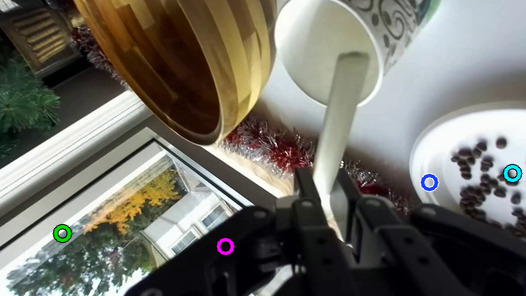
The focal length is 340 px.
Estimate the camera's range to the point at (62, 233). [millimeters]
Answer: 951 millimetres
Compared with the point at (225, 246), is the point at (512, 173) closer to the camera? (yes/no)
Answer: no
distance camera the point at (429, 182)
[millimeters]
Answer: 375 millimetres
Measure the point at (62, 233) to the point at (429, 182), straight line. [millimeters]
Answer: 972 millimetres
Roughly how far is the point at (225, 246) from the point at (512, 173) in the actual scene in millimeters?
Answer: 318 millimetres
